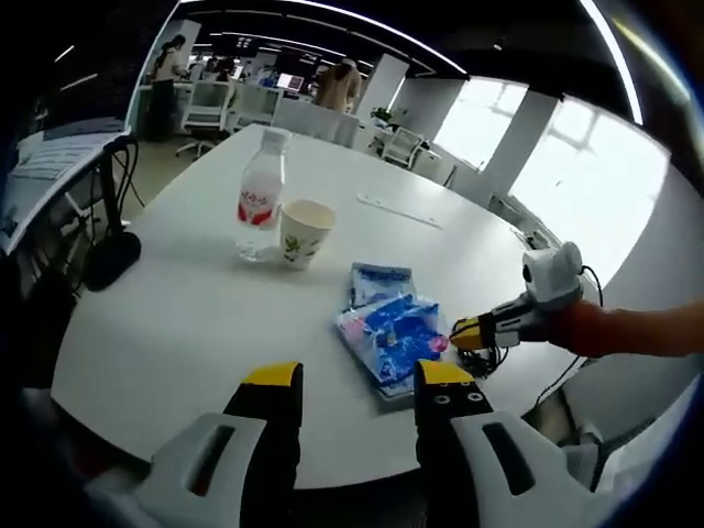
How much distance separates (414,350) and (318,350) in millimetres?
114

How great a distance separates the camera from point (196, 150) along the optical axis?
206.7 cm

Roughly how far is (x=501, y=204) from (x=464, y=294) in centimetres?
239.6

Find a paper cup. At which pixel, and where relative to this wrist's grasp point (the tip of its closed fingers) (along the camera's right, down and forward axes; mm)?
(305,232), offset (-63, -87, 153)

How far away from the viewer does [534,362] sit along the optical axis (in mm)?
374

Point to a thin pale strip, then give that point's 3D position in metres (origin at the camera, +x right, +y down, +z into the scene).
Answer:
(398, 211), at (0.111, -0.143, 0.642)

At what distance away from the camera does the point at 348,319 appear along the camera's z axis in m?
0.273

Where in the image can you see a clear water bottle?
(261,198)

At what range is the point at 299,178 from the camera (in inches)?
21.94

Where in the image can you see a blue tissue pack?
(398, 336)

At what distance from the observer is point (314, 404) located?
0.194 metres

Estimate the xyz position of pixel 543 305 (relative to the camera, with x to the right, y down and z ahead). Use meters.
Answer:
(0.207, 0.048, 0.198)

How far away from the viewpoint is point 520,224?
2.354 meters

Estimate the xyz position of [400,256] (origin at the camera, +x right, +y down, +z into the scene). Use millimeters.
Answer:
(83, -11, 462)

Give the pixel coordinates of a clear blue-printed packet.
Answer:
(380,282)

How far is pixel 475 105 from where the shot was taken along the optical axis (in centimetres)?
319.7

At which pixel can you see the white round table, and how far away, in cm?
(187, 319), 19.6 cm

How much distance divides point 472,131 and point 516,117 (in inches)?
41.00

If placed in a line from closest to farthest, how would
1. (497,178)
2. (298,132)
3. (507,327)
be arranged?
1. (507,327)
2. (298,132)
3. (497,178)

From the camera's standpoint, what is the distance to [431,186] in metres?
1.121

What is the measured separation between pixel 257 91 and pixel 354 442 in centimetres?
284.8

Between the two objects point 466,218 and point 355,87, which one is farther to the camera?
point 355,87

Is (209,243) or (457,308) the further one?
(457,308)
